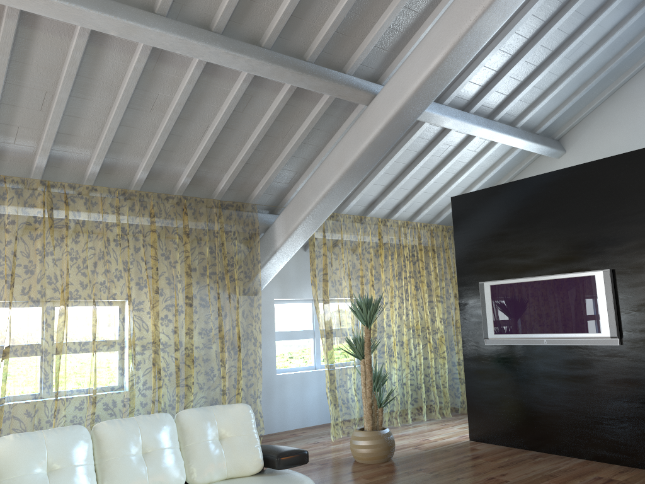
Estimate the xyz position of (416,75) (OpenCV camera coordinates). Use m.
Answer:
(0.76, -1.35, 4.53)

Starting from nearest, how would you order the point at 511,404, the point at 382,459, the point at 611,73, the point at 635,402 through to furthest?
the point at 635,402 < the point at 382,459 < the point at 511,404 < the point at 611,73

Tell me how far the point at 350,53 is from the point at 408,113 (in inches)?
28.1

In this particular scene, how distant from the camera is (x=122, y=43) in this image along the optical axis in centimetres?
401

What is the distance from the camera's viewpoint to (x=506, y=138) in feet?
20.4

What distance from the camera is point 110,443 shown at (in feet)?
9.73

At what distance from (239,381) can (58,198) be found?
6.24 metres

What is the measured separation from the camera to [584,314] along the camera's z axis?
491 cm

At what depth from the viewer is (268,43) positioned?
434 centimetres

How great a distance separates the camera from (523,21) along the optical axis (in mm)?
5034

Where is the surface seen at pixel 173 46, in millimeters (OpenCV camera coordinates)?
(-1028, -1349, 3854)

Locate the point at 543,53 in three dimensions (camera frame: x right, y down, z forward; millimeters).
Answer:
(2211, -1889, 5594)

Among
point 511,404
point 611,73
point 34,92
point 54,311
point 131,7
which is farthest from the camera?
point 54,311

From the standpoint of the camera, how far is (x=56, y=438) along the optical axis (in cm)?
282

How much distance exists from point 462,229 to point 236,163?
2.52 m

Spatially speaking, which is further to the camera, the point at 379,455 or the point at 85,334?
the point at 85,334

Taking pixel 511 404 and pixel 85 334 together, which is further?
pixel 85 334

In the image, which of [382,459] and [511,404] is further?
[511,404]

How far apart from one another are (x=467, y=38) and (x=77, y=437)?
3746 millimetres

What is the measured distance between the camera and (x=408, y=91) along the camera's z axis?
15.1ft

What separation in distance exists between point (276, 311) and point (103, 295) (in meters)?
4.27

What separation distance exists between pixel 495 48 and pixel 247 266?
738 centimetres

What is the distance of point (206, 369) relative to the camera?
10.6 meters
